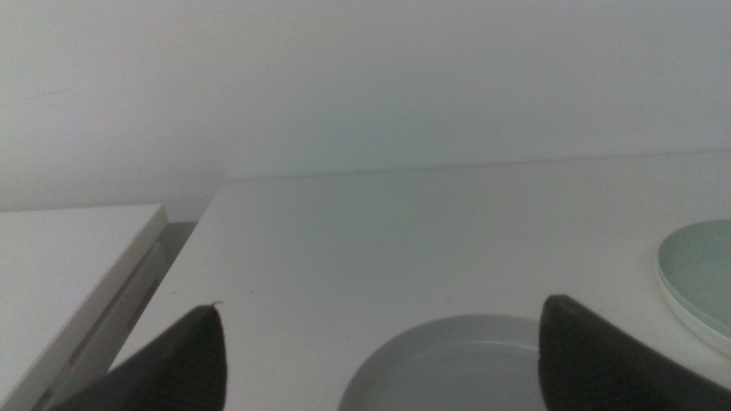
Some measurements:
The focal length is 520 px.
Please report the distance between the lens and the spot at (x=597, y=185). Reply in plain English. It's 0.562 m away.
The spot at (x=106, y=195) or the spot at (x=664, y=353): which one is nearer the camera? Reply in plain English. The nearer one is the spot at (x=664, y=353).
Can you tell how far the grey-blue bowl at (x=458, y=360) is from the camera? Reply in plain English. It's roughly 0.348 m from the lens.
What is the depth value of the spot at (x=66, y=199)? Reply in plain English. Roughly 0.667 m.
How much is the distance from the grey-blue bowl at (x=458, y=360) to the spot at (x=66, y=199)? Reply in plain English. Close to 0.559 m.
